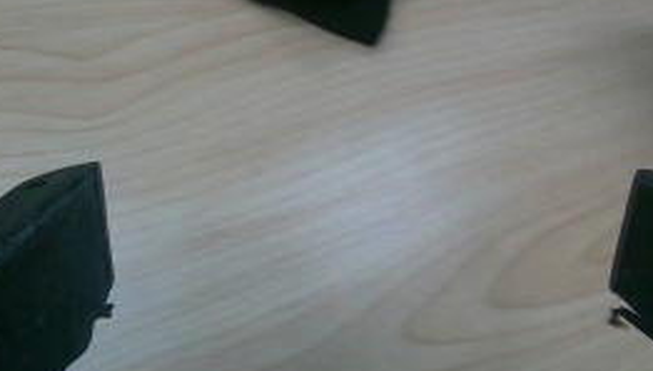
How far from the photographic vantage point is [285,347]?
5.22 inches

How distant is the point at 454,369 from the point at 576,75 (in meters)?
0.147

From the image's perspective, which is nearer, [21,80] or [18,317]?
[18,317]

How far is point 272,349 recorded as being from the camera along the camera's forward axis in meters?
0.131

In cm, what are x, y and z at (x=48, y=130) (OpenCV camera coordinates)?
(-8.0, -1.6, 15.2)

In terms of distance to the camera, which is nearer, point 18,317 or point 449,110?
point 18,317

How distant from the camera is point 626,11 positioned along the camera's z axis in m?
0.271

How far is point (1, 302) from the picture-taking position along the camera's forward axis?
62mm

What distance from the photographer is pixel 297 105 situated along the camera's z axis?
180 mm

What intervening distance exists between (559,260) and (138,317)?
0.404 ft

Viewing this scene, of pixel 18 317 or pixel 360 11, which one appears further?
pixel 360 11

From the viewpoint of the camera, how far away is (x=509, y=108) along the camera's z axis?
0.672 ft

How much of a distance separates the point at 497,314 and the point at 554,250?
3.3cm

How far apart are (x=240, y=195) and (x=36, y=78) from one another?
7.4 cm

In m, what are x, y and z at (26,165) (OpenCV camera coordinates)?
(-0.082, -0.005, 0.145)

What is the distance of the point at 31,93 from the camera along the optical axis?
159 mm

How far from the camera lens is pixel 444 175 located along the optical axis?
0.178 meters

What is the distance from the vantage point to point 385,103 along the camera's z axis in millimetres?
191

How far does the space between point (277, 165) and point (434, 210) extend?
0.165 ft

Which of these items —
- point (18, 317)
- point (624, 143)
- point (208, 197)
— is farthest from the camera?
point (624, 143)

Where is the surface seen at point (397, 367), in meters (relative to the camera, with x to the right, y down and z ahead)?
(0.018, 0.045, 0.136)

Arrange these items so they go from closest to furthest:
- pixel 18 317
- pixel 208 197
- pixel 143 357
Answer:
pixel 18 317 → pixel 143 357 → pixel 208 197

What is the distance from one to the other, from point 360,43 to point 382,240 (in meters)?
0.086
